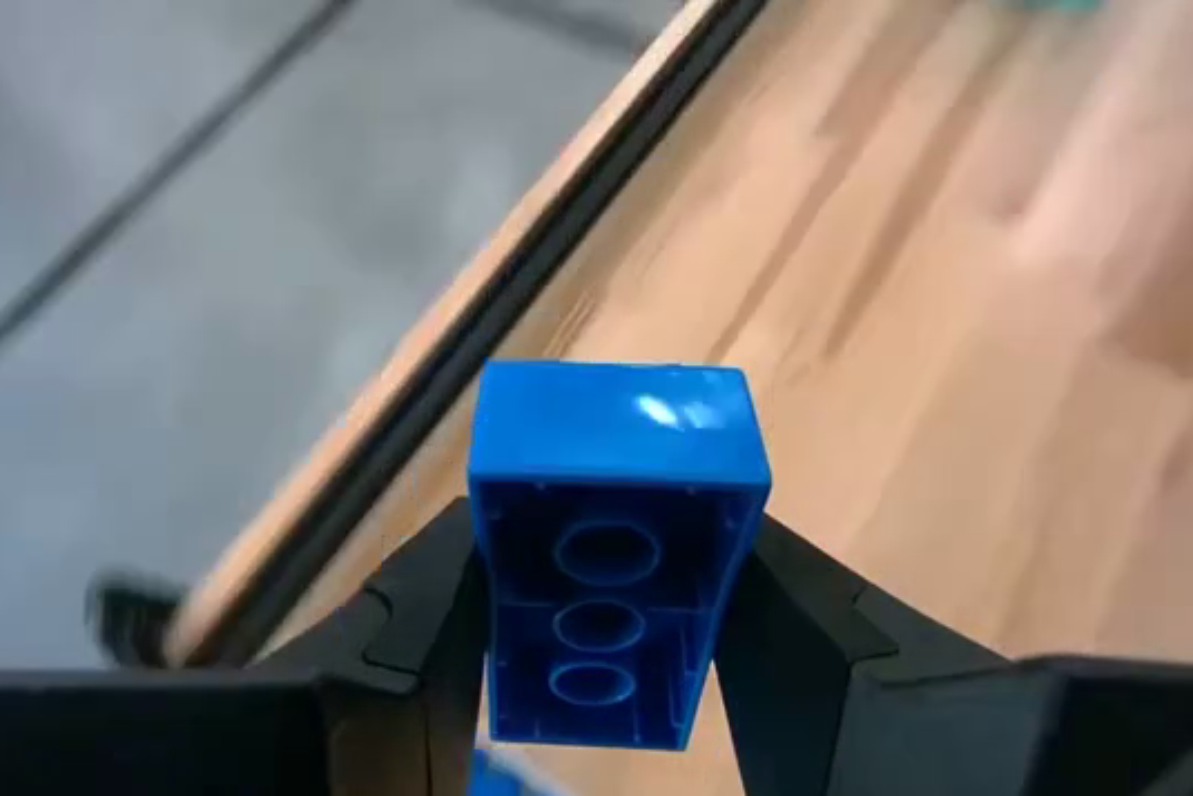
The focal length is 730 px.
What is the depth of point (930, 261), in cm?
35.4
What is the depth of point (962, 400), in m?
0.32
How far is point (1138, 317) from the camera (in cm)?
32.9
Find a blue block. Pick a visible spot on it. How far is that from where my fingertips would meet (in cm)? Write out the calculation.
Where the fingertips would meet: pixel (595, 534), depth ≈ 11.0 cm
Blue block: pixel (621, 476), depth ≈ 7.4 cm
Ahead = object depth - fingertip depth = 7.4 - 11.0 = -3.6 cm
Right of the fingertips ≈ -0.1 cm
Down from the fingertips ≈ -1.2 cm
Total distance = √(ahead² + right² + down²) = √((-3.6)² + (-0.1)² + (-1.2)²) = 3.8 cm
